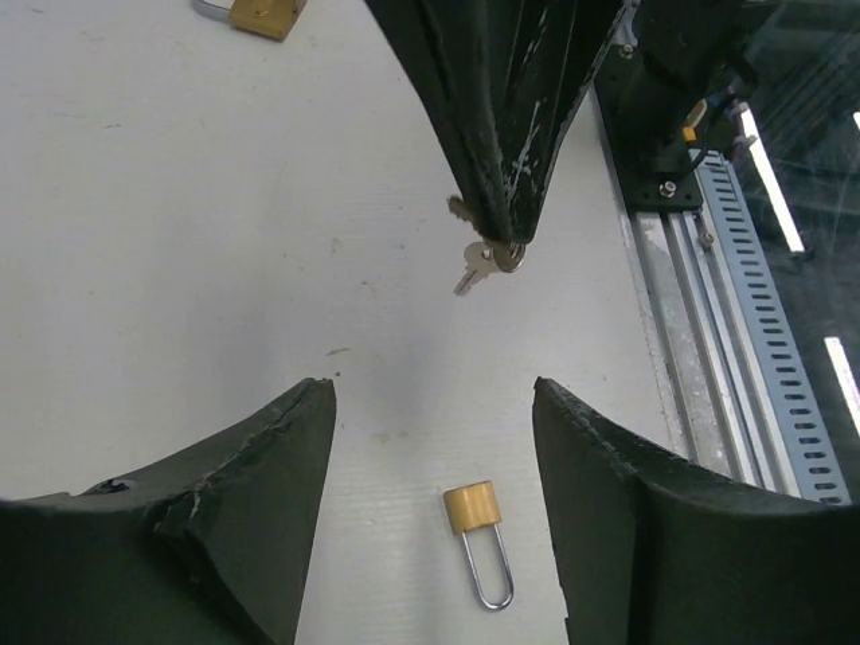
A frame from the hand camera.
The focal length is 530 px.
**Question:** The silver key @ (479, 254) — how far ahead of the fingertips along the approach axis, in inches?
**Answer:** approximately 1.4in

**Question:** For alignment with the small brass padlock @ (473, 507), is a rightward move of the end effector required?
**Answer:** yes

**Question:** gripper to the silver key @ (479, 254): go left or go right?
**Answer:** right

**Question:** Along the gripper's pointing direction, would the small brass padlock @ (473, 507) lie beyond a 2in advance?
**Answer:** no

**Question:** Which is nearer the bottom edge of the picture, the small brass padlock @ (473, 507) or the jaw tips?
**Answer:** the small brass padlock @ (473, 507)

